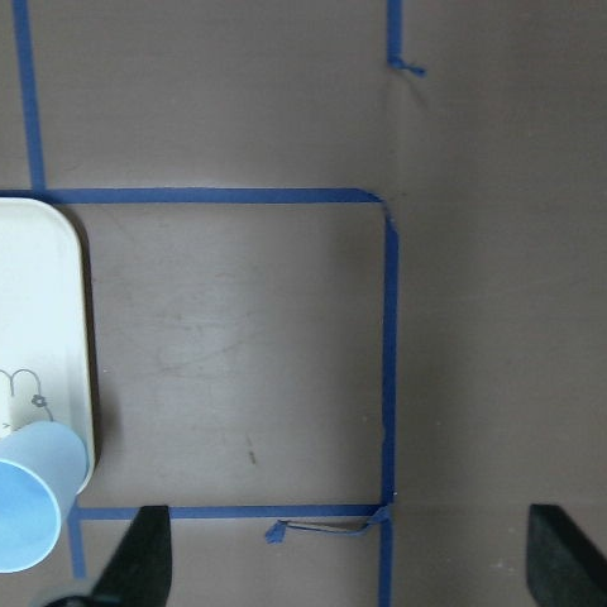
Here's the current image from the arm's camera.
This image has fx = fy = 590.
<question>Should the end effector go left or right so it's aligned with the cup @ 0,505?</question>
<answer>Left</answer>
<question>What's the depth to the cup @ 0,505?</question>
<answer>40 cm</answer>
